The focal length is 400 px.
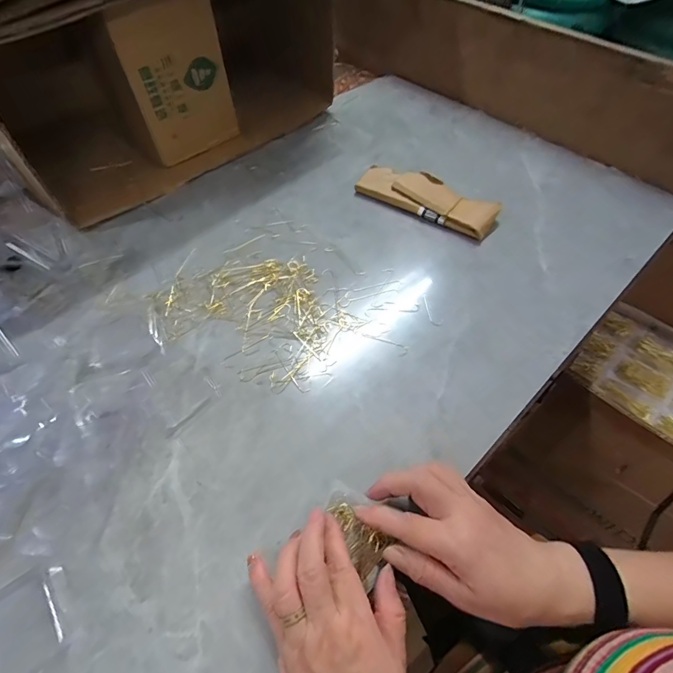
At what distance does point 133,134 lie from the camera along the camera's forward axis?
0.64 m

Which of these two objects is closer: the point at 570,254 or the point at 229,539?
the point at 229,539

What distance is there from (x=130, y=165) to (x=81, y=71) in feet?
0.58

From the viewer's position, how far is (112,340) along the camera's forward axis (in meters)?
0.44

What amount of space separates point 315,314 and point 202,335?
12.7cm

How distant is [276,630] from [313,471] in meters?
0.12

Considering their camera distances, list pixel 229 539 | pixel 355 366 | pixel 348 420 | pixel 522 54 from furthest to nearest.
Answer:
pixel 522 54, pixel 355 366, pixel 348 420, pixel 229 539

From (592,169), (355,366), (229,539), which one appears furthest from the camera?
(592,169)

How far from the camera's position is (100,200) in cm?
59.0

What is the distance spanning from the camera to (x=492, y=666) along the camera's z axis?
349 mm

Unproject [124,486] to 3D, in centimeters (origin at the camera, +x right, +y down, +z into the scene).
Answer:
(-18.4, 13.0, 34.5)

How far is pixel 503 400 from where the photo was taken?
1.331ft

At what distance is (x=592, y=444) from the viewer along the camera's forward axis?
1.852ft

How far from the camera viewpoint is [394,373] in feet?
1.37

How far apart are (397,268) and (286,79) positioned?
1.649 feet

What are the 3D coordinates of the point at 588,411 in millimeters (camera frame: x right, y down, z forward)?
(330, 98, 527)

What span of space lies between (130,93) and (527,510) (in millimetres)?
1022

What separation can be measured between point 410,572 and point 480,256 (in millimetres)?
387

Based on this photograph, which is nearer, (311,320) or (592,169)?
(311,320)

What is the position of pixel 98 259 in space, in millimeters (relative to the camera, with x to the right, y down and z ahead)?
(-304, -98, 512)

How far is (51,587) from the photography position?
0.30 meters

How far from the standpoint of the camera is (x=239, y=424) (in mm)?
381
